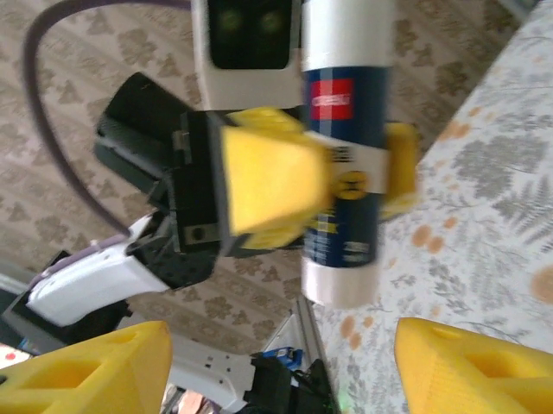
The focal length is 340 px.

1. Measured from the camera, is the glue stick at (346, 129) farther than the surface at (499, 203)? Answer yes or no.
no
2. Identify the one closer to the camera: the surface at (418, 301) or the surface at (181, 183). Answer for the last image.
the surface at (181, 183)
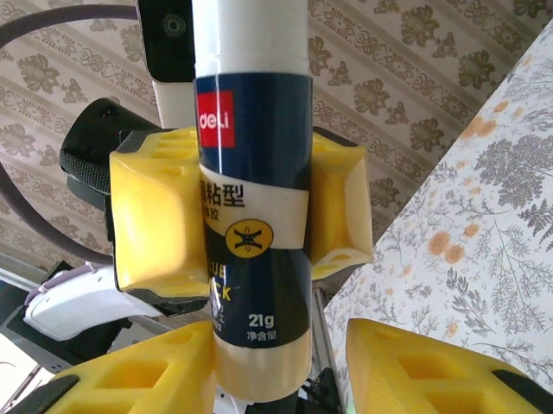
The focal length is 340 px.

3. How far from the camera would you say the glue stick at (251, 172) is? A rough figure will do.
0.06 meters
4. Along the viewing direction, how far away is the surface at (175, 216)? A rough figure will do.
0.06 meters
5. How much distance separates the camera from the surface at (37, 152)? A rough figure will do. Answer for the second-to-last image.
0.66 meters
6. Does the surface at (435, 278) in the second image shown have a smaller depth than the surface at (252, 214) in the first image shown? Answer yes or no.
no
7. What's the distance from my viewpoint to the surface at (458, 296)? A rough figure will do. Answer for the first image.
0.42 meters
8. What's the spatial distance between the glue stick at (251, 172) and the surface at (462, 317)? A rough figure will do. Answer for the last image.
0.43 meters
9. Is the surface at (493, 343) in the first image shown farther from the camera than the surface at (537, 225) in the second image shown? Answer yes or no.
no
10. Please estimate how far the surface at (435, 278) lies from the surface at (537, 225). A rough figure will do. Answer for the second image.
0.14 meters
